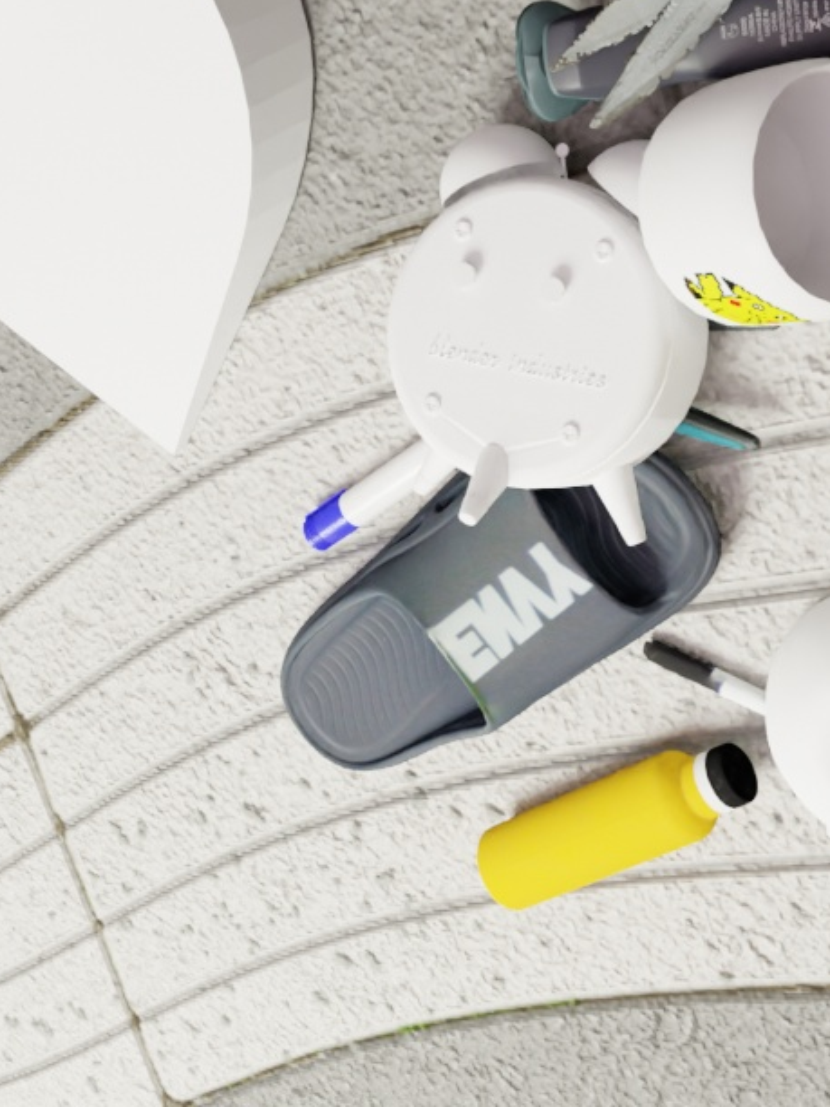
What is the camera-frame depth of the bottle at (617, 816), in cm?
77.8
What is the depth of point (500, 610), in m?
0.723
